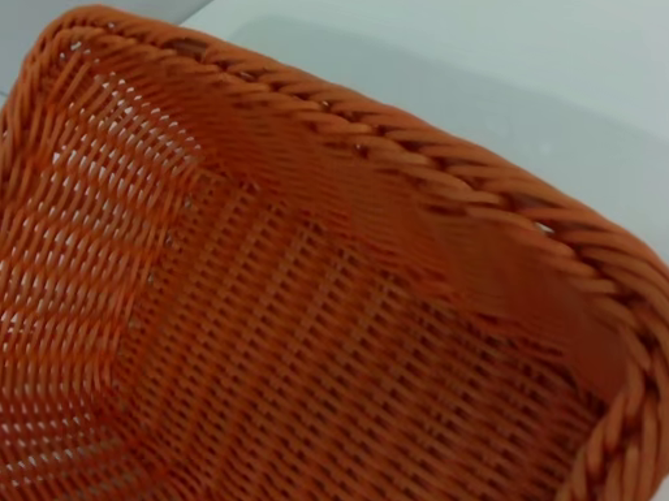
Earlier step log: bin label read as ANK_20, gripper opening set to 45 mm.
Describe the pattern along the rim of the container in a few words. Thick, twisted braid
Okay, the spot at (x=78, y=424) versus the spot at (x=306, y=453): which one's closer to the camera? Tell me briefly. Looks like the spot at (x=306, y=453).
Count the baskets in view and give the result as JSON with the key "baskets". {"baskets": 1}
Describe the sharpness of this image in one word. Blurry
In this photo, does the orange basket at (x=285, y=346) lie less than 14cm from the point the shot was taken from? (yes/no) no
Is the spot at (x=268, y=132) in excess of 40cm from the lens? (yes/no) no
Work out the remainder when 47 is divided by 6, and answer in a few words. The remainder is 5
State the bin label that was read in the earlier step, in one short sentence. The bin label was read as ANK_20.
